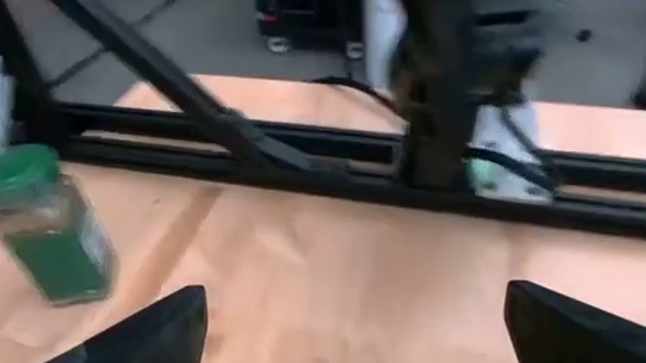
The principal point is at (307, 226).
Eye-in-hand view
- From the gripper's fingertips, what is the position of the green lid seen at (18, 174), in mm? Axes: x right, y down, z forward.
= [-171, -46, 140]
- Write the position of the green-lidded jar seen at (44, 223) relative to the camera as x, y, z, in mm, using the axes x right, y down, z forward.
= [-155, -1, 264]
